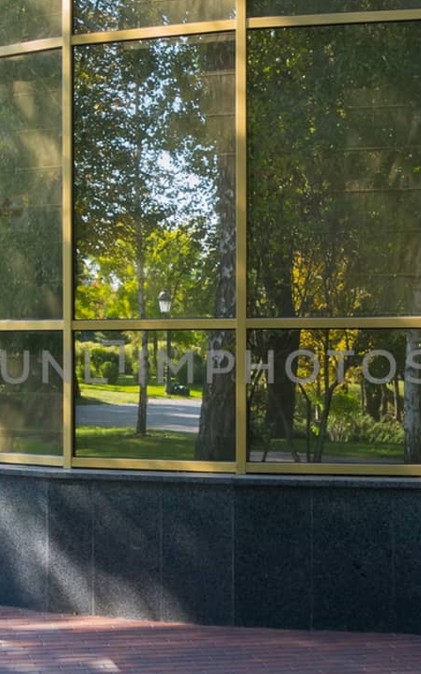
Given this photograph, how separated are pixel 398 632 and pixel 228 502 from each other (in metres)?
1.35

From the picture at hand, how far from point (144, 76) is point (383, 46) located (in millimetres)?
1649

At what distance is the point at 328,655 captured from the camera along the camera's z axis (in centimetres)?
815

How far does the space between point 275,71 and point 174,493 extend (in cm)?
282

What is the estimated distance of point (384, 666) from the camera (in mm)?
7830

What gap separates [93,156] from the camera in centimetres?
963

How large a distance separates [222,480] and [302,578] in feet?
2.63

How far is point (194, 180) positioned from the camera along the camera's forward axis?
9.32 metres

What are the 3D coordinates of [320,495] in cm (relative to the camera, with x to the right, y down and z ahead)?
(70, 101, 883)

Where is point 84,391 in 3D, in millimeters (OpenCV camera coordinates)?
(-872, 377, 9645)

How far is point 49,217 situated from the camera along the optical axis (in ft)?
32.3

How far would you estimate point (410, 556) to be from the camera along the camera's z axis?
869 cm

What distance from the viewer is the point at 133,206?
9.51 m

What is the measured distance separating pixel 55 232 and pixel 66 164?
483mm

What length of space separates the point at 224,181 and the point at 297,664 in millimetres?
3192

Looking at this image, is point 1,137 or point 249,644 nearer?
point 249,644

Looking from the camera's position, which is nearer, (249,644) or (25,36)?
(249,644)

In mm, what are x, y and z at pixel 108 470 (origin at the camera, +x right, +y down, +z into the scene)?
(-687, 900, 9408)

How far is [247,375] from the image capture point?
9.10 meters

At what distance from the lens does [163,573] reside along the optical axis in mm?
9154
